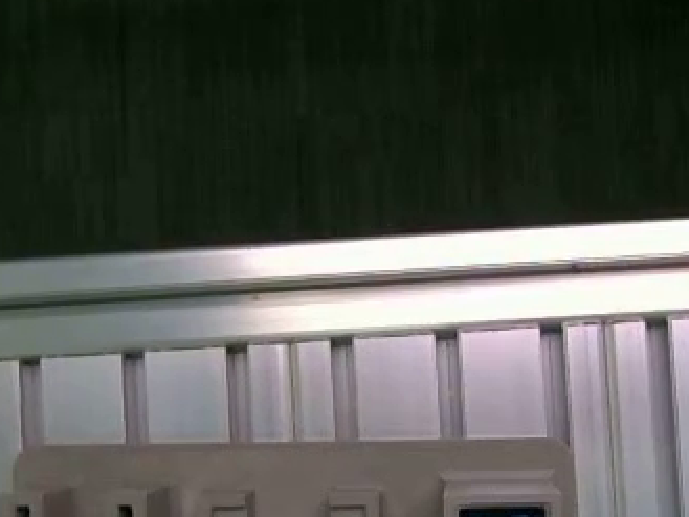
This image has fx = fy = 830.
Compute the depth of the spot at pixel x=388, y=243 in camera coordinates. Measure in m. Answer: I'd say 0.32 m.
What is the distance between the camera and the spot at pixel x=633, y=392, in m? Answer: About 0.30 m from the camera.
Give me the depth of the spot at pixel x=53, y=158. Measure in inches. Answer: 49 in.
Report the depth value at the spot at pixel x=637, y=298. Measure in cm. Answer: Depth: 30 cm.
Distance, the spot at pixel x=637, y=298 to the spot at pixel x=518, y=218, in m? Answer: I get 0.85 m.
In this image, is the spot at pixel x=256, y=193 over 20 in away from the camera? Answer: Yep
